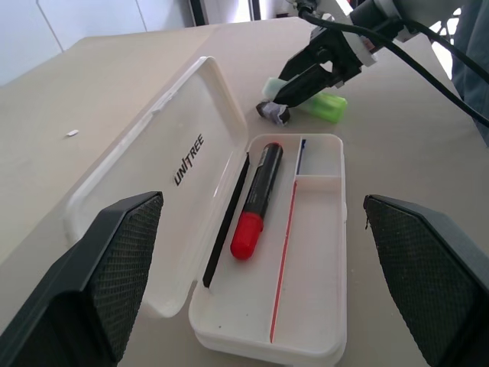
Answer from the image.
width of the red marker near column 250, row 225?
The physical width of the red marker near column 250, row 225 comes out to 0.6 in.
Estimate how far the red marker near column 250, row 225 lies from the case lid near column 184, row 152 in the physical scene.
The distance separating the case lid near column 184, row 152 and the red marker near column 250, row 225 is roughly 2.6 in.
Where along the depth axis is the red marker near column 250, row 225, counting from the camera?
Measured from the camera, the red marker near column 250, row 225 is 8.3 in away.
